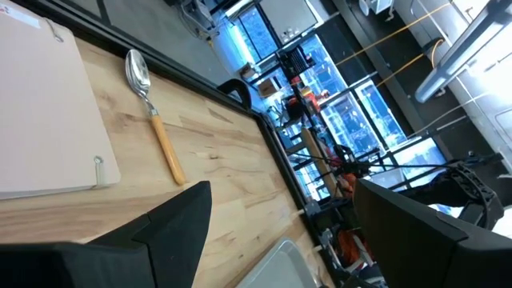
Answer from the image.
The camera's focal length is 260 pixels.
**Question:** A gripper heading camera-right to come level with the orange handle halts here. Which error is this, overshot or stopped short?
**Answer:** Overshot.

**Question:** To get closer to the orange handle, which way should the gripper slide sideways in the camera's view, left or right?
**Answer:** Left.

